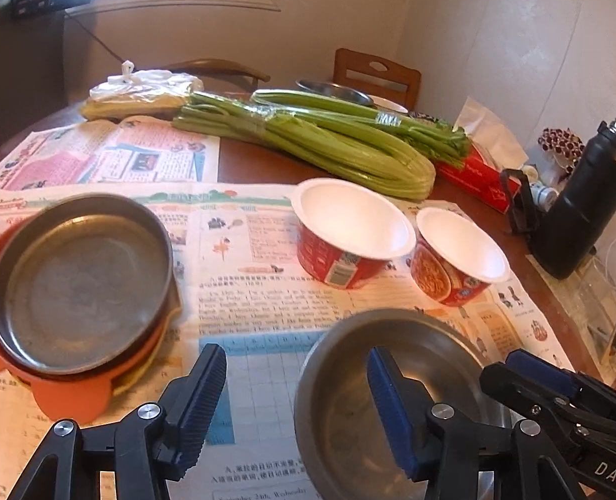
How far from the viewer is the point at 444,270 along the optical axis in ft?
0.807

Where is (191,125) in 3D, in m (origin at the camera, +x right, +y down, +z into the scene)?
(-0.177, -0.195, 0.427)

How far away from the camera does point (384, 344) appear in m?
0.193

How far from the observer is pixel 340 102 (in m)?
0.481

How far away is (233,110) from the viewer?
0.409 metres

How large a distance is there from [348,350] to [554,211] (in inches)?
17.24

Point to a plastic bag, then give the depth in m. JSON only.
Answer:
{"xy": [140, 94], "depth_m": 0.415}

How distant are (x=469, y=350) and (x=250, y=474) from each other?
0.162 meters

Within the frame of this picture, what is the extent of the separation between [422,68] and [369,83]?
0.273 meters

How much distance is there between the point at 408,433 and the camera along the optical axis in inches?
2.74

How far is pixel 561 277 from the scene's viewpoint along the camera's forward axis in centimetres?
38.4

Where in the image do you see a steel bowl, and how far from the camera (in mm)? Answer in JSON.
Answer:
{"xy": [335, 419], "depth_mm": 169}

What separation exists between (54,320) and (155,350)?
7.8 centimetres

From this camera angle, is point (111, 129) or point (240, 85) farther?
point (240, 85)

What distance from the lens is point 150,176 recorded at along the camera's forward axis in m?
0.320

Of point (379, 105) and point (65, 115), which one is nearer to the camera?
point (65, 115)

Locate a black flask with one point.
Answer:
(585, 199)

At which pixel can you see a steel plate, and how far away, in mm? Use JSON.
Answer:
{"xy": [80, 279], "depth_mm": 168}

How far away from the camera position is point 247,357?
0.616 ft

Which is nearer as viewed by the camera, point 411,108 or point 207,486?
point 207,486

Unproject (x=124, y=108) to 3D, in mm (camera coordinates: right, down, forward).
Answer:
(-297, -239, 402)
